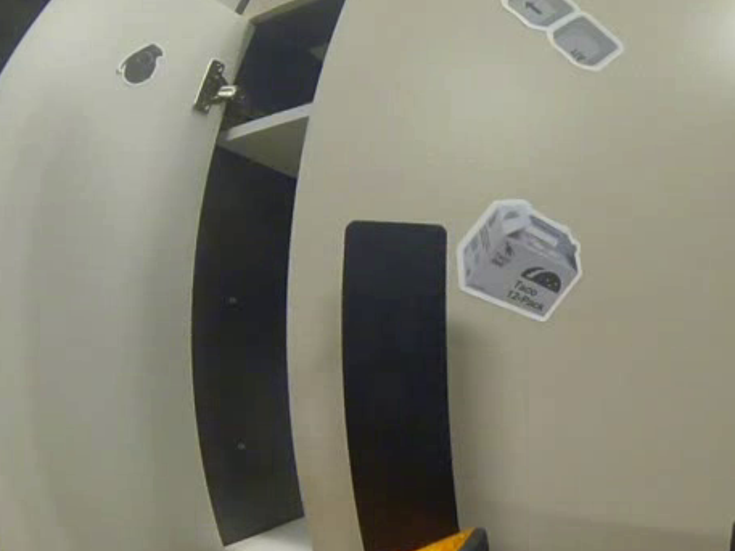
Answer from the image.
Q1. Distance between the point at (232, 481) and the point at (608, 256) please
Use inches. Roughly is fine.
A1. Close to 17 inches.

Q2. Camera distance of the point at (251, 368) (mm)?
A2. It's roughly 545 millimeters from the lens.

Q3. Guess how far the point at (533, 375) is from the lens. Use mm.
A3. 225 millimeters or so.

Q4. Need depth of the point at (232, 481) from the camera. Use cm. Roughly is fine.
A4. I'd say 48 centimeters.

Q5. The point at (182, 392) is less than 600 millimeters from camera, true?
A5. Yes

